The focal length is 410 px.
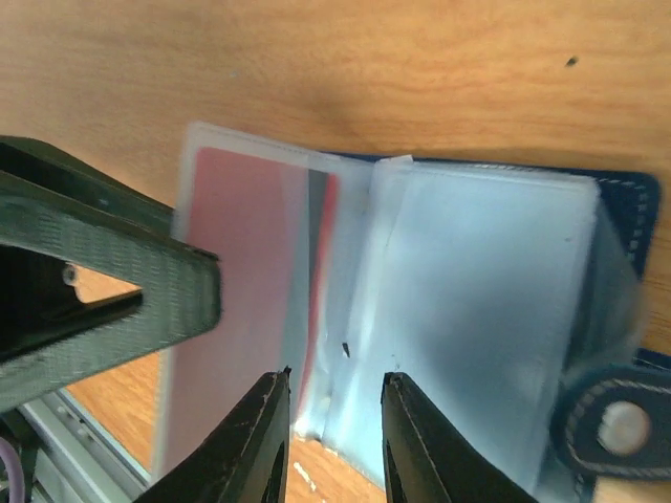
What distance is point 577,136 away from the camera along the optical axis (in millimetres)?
105

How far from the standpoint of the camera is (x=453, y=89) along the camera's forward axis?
0.123 m

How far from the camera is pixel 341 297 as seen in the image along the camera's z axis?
0.428ft

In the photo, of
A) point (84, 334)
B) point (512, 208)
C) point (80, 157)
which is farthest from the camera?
point (80, 157)

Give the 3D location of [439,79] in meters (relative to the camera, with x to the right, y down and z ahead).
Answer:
(0.033, -0.052, 0.125)

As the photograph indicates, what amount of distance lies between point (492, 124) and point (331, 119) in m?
0.056

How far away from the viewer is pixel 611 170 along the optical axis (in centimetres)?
10.1

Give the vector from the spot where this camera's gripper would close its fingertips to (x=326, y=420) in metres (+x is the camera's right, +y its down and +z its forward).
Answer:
(-0.003, 0.024, 0.044)

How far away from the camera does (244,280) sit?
111 millimetres

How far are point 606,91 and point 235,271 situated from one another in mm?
105

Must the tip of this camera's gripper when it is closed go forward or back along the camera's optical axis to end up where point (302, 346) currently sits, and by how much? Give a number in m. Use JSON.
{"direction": "forward", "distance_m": 0.035}

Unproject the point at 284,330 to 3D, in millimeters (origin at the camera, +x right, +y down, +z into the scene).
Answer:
(-14, 25, 124)

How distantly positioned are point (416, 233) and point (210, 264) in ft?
0.195

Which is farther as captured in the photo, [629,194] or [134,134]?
[134,134]

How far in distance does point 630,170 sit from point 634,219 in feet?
0.040

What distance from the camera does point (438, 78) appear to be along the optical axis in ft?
0.410

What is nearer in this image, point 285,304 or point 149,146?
point 285,304

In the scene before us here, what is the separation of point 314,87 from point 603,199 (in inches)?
3.96

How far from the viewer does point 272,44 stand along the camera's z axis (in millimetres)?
161

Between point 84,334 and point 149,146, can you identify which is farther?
point 149,146

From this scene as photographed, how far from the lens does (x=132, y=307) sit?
91 millimetres

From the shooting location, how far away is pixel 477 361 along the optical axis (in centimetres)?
10.0

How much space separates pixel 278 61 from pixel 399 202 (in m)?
0.081

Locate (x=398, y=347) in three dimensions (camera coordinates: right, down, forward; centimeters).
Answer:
(1.8, 2.7, 11.4)

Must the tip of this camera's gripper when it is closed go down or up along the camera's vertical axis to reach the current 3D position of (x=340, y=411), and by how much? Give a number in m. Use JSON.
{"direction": "down", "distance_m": 0.019}

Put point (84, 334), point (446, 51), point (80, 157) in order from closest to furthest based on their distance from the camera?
point (84, 334) → point (446, 51) → point (80, 157)

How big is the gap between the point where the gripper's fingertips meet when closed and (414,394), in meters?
0.024
